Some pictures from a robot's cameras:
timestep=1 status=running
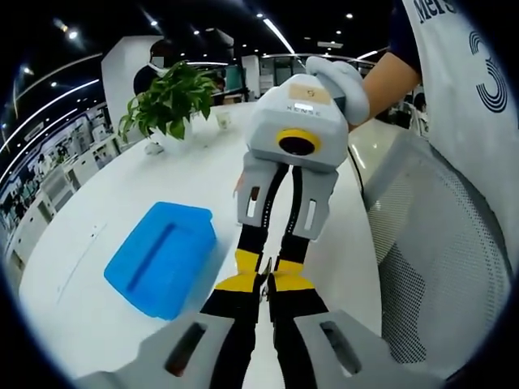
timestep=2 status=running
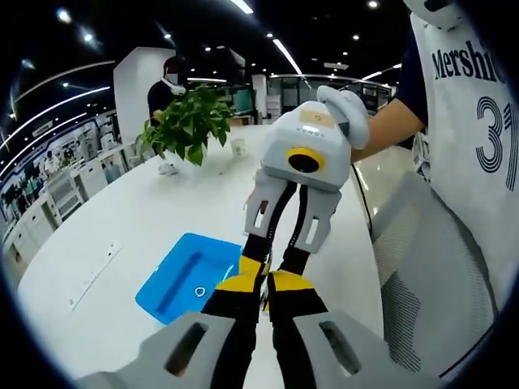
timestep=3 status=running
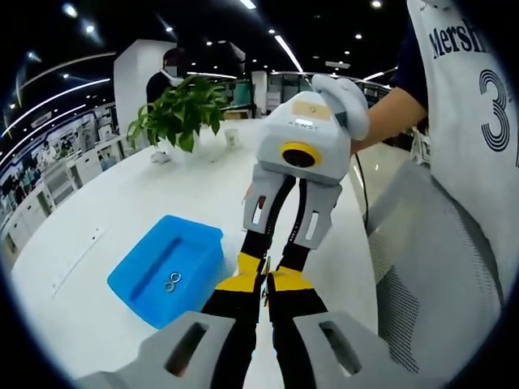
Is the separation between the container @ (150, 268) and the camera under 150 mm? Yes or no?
No
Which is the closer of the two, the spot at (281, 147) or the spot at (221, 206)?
The spot at (281, 147), I think.
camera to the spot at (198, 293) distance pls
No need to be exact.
191 mm from the camera.
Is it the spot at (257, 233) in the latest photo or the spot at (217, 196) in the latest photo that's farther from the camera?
The spot at (217, 196) in the latest photo, it's more distant.
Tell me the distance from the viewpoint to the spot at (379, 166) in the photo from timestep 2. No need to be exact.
Roughly 2681 mm.
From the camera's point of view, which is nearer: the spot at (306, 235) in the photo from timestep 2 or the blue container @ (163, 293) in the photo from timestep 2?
The spot at (306, 235) in the photo from timestep 2, it seems.
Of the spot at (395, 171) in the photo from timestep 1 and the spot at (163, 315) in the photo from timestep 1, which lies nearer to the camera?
The spot at (163, 315) in the photo from timestep 1 is the nearer one.
